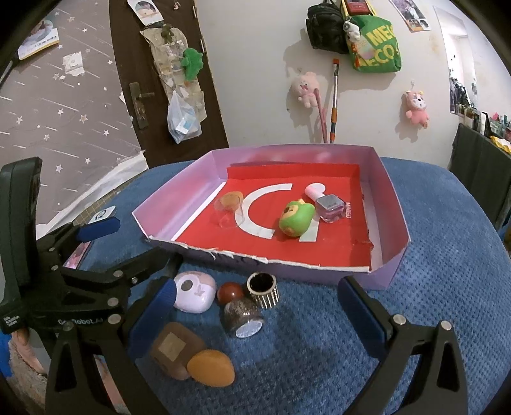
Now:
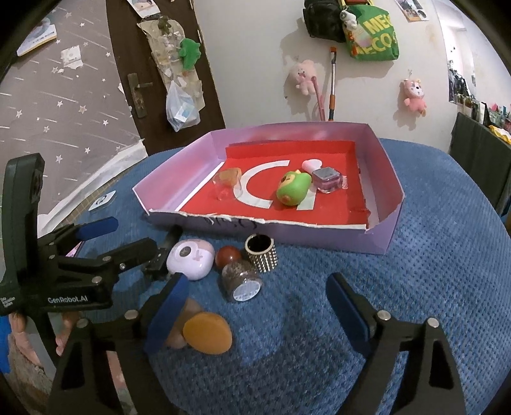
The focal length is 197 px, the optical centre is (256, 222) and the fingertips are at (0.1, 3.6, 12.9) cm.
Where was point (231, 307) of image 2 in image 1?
[233, 342]
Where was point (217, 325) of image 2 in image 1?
[220, 361]
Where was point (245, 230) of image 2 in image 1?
[247, 265]
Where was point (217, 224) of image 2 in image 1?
[219, 259]
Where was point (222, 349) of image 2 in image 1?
[225, 383]
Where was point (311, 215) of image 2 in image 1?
[314, 248]
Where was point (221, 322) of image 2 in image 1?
[223, 359]
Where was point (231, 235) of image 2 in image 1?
[232, 268]
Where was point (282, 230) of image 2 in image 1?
[285, 269]
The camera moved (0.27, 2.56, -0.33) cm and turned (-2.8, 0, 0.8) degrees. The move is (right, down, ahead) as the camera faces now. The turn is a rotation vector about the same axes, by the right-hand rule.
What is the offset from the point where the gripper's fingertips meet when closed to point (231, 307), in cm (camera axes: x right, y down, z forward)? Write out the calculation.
Match in image 1: (233, 342)
Lens distortion: too large to triangulate
Depth by eye ~ 15.7 cm
Right of the camera ~ -2.1 cm
Down from the camera ~ 7.3 cm
Offset = (right, down, depth) - fingertips = (-2.1, 7.3, 15.7) - (0.1, 3.6, 12.9) = (-2.2, 3.7, 2.8) cm
Between the fingers? no
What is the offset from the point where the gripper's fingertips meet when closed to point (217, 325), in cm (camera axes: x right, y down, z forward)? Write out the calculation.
Match in image 1: (220, 361)
Lens distortion: too large to triangulate
Depth by eye ~ 12.3 cm
Right of the camera ~ -2.7 cm
Down from the camera ~ 7.3 cm
Offset = (right, down, depth) - fingertips = (-2.7, 7.3, 12.3) - (0.1, 3.6, 12.9) = (-2.8, 3.7, -0.6) cm
Between the fingers? no
